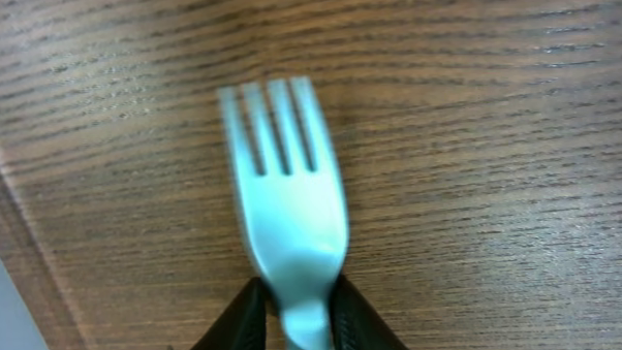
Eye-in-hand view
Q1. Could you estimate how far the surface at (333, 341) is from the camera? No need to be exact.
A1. 9 cm

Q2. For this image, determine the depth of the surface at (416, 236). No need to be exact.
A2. 9 cm

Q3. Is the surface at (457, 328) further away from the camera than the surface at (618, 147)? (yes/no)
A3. yes

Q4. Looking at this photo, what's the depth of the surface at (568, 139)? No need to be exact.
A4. 8 cm

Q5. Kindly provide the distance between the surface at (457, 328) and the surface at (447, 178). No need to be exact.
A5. 5 cm

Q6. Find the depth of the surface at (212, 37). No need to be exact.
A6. 8 cm

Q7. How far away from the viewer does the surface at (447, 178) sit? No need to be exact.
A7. 8 cm

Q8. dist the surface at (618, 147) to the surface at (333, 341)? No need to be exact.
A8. 9 cm

